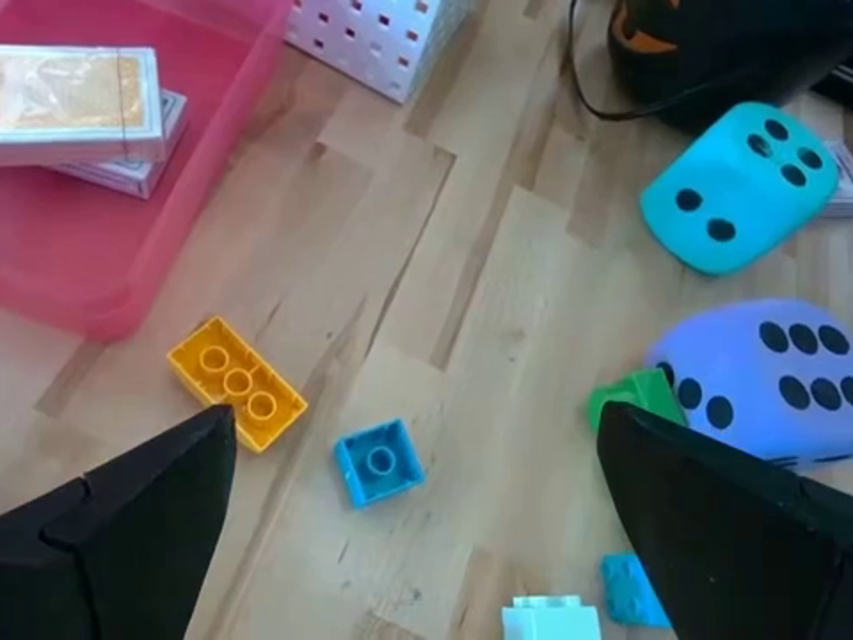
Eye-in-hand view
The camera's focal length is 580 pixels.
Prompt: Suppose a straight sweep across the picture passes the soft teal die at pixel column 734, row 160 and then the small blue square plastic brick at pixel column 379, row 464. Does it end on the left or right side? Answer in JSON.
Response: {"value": "left"}

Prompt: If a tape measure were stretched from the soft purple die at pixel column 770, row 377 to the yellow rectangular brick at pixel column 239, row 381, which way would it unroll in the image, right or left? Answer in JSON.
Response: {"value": "left"}

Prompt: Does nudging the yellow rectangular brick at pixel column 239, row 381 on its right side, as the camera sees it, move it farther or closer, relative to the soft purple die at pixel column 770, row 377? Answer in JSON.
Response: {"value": "farther"}

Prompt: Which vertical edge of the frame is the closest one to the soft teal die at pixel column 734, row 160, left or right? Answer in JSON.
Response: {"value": "right"}

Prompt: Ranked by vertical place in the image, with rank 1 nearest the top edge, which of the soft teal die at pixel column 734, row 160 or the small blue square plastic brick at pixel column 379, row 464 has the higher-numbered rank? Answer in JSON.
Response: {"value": "the small blue square plastic brick"}

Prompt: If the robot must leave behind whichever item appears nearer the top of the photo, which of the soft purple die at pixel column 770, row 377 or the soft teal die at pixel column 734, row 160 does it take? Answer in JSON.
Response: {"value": "the soft purple die"}

